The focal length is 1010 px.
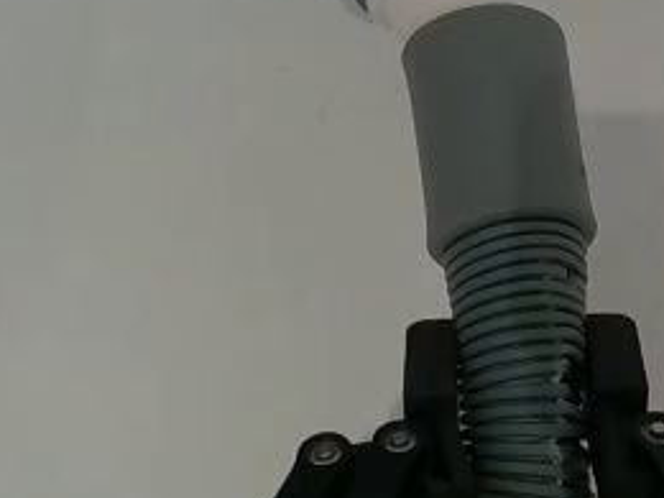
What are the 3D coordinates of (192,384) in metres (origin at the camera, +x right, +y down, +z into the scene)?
(-0.032, 0.032, 0.244)

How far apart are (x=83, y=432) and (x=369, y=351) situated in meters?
0.07

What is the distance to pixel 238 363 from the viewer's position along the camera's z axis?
0.796 ft

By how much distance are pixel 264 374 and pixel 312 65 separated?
0.08 metres

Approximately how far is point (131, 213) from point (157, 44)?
50 millimetres

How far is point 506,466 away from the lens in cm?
15.7

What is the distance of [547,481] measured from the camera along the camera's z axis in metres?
0.16

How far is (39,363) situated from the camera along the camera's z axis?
25.9cm

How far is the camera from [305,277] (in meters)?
0.24

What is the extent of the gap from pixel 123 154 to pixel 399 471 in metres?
0.15

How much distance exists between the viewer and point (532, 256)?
0.16 metres

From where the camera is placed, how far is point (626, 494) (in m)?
0.15

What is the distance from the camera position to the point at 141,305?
256 mm

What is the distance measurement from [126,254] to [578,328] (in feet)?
0.45

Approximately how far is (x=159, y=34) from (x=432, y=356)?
15.6 centimetres

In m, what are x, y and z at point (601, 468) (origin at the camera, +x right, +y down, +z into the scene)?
(0.042, 0.034, 0.153)

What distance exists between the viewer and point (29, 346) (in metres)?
0.26

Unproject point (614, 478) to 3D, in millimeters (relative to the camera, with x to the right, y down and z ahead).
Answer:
(43, 35, 149)
